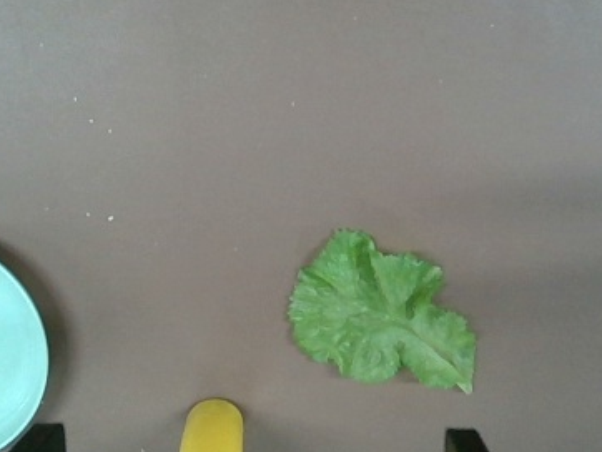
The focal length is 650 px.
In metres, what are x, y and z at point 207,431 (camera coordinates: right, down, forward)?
(-0.071, 0.156, 0.492)

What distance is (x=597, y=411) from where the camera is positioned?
54.7cm

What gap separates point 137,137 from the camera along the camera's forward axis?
49.6 cm

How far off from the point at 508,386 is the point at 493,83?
0.251m

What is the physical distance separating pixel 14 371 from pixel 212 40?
31.2 centimetres

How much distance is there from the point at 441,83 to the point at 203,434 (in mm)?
321

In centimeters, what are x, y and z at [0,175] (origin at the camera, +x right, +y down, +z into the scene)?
(-23.5, -4.0, 50.2)

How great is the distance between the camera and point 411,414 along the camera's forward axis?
1.792 feet

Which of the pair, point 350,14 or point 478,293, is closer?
point 350,14

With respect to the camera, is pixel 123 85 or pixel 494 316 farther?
pixel 494 316

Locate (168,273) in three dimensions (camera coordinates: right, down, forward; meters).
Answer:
(-0.106, 0.038, 0.519)

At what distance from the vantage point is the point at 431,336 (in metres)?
0.522

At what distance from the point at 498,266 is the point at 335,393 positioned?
170 millimetres

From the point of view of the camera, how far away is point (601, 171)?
50.4cm

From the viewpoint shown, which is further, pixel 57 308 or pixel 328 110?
pixel 57 308

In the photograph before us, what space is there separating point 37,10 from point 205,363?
0.305 metres

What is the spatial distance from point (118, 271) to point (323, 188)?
17.7cm

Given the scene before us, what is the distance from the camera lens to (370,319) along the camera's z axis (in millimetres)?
516

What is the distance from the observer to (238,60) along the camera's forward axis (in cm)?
48.5

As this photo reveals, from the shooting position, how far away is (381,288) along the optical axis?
0.512 meters

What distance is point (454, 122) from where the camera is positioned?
19.51 inches
